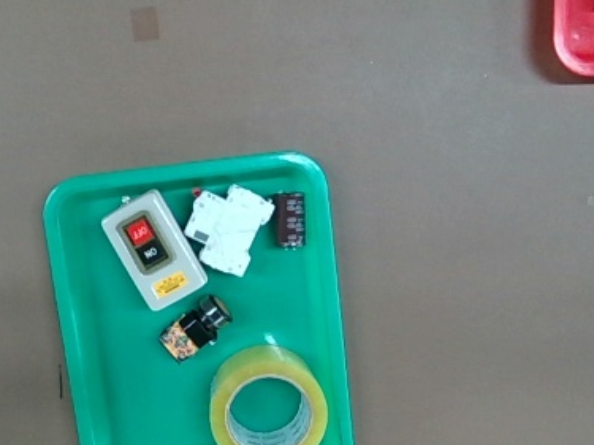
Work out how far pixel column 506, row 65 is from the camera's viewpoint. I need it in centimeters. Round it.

62 cm, roughly.

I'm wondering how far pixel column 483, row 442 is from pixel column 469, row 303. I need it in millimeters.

Roughly 151 mm.

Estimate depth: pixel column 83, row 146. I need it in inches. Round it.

I'd estimate 22 in.

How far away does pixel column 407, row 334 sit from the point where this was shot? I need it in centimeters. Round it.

Somewhere near 64 cm.

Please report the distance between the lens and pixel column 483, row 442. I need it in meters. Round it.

It's about 0.66 m away.

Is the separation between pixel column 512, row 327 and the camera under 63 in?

Yes.

